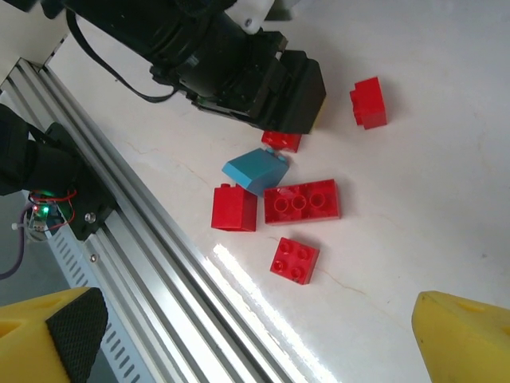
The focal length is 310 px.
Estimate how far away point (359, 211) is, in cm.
26.8
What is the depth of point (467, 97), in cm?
25.2
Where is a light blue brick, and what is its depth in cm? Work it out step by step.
Pixel: (259, 169)
Opposite edges: (241, 155), (278, 184)
Size in pixels = sqrt((278 - 241)^2 + (184 - 155)^2) = 47 px
Real size: about 4.5 cm
Depth = focal length * real size / size in pixels = 310 * 4.5 / 47 = 29.7 cm
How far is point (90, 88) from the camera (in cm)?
46.5
